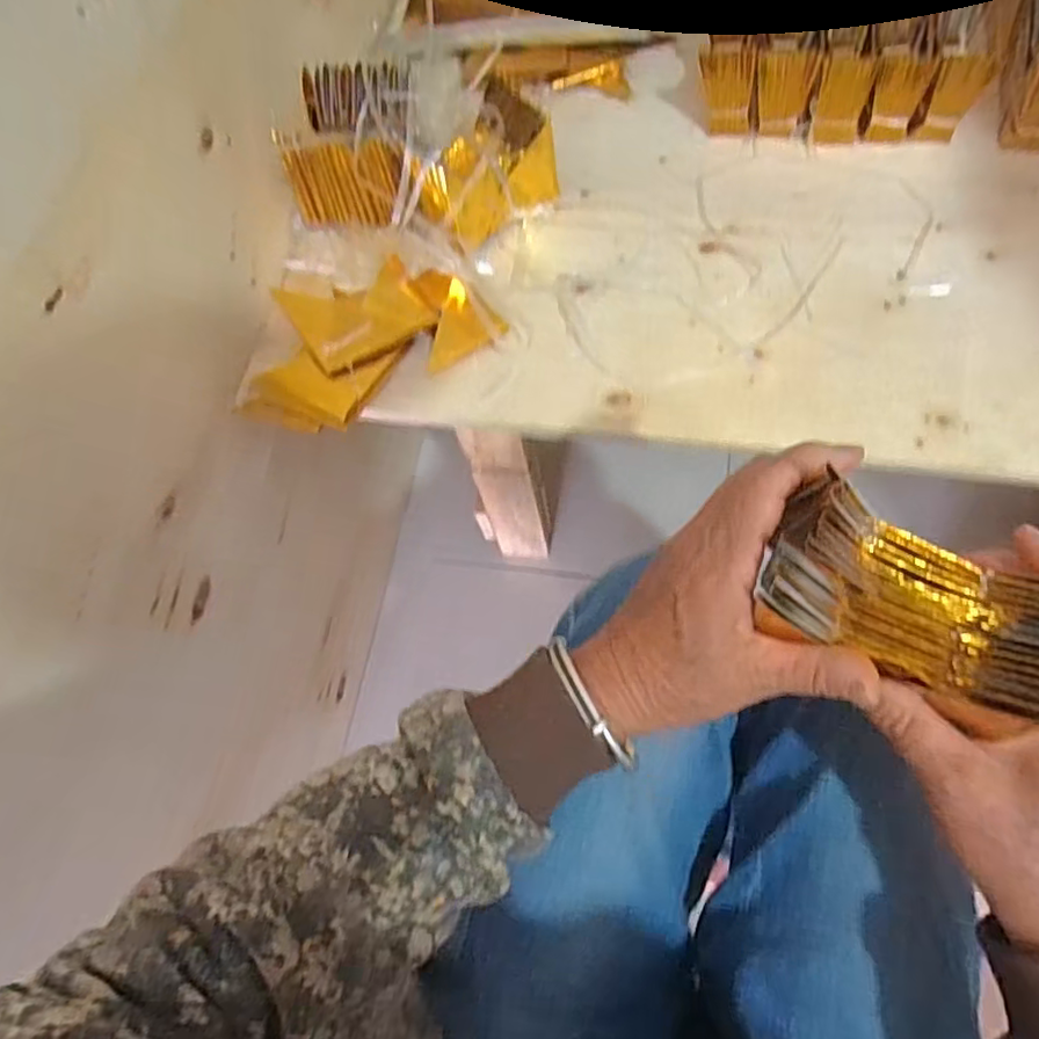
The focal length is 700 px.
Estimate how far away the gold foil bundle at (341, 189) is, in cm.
54.0
